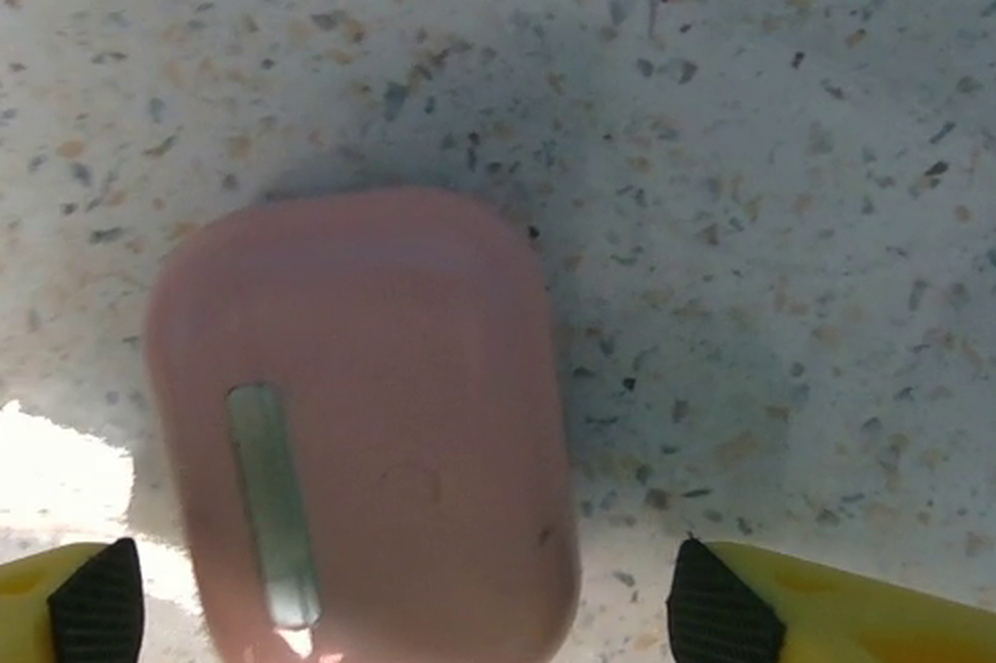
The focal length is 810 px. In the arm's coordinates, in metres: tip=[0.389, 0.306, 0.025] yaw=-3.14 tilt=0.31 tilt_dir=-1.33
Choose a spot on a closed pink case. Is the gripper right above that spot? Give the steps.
Closed pink case: pixel (366, 440)
Going straight down, the gripper lands at: (403, 581)
Gap right in the image ~ -0.004 m
Gap up in the image ~ 0.020 m
Image right, in the arm's axes = (cos(yaw), sin(yaw)) = (cos(-3.14), sin(-3.14)) = (-1.000, -0.002)
Image up, in the arm's axes = (-sin(yaw), cos(yaw)) = (0.002, -1.000)
Move = gap right * image right + gap up * image up = -0.004 * (-1.000, -0.002) + 0.020 * (0.002, -1.000) = (0.004, -0.020) m
Target = tip + move = (0.389, 0.306) + (0.004, -0.020) = (0.393, 0.286) m
Length of the move = sqrt(0.004**2 + (-0.020)**2) = 0.02040 m
Lined up (within 0.02 m)? 0.02040 >= 0.02, so no
